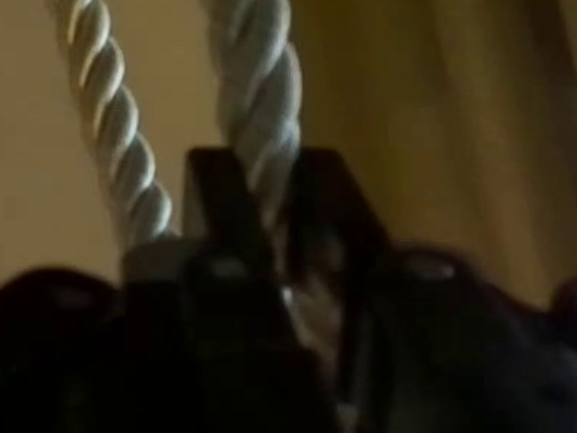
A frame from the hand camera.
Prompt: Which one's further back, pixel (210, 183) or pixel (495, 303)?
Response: pixel (210, 183)

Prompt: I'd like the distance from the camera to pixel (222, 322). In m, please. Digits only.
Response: 0.116

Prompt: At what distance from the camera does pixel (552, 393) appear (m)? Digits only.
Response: 0.106

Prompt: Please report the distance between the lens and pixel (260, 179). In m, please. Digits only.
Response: 0.166

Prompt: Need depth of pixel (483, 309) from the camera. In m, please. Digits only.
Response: 0.127

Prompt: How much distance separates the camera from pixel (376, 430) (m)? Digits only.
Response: 0.138

